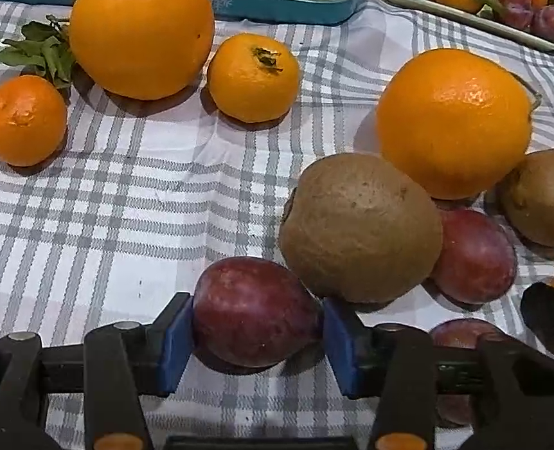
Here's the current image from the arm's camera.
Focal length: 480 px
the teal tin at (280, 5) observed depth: 10.3 in.
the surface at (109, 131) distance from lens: 8.4 in.
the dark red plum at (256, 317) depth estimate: 5.8 in.
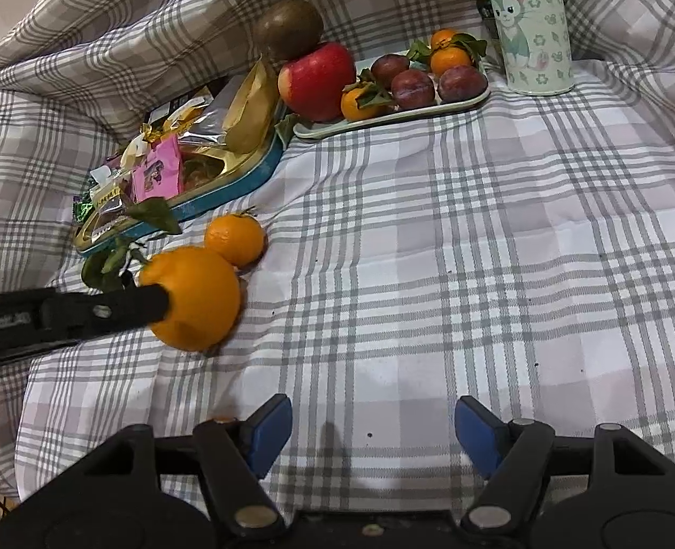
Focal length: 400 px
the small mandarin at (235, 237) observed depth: 11.0 in.
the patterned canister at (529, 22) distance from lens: 9.8 in.
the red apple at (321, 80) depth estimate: 13.0 in.
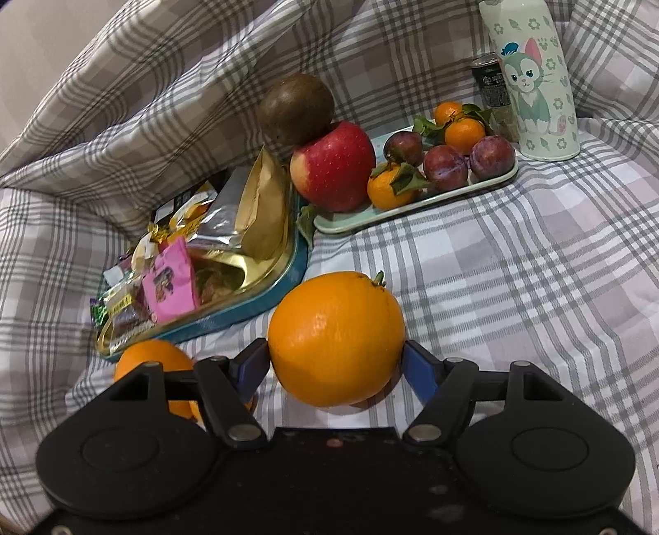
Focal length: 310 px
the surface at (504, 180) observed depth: 8.2 in.
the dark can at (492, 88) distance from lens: 9.3 in.
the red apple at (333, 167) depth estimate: 9.1 in.
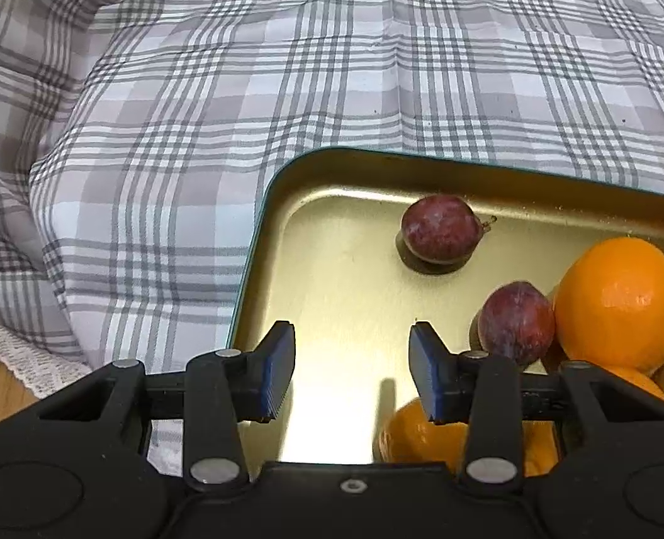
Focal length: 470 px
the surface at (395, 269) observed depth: 9.9 in.
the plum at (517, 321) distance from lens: 8.0 in.
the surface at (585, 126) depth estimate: 11.0 in.
